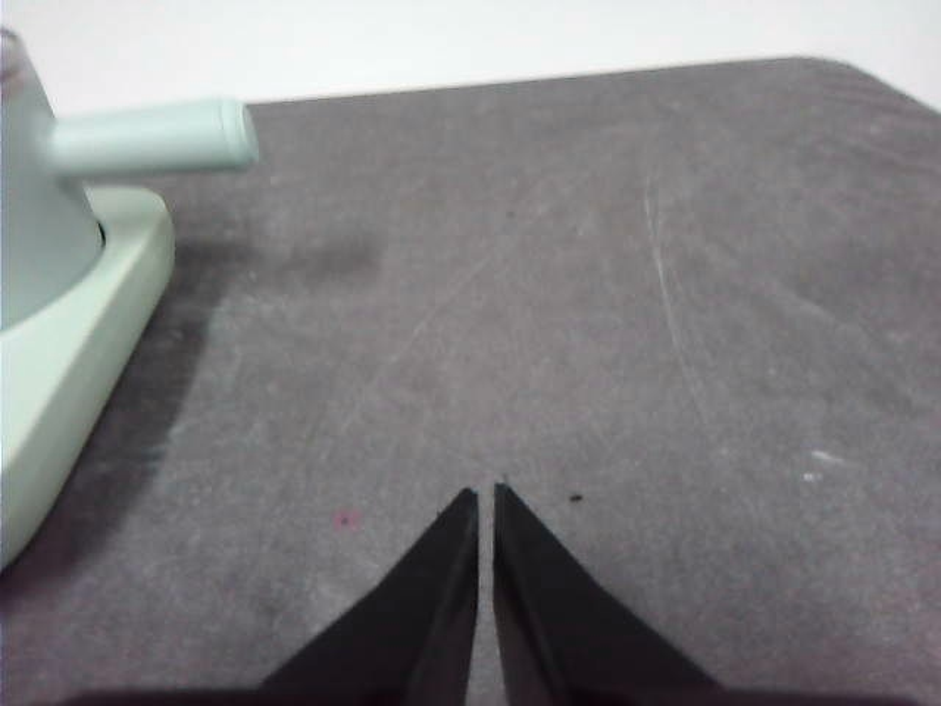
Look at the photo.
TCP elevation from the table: 0.109 m
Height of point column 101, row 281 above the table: 0.054 m
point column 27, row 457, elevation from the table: 0.048 m
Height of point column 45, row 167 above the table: 0.105 m
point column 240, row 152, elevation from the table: 0.102 m
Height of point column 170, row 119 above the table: 0.116 m
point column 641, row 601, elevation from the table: 0.000 m
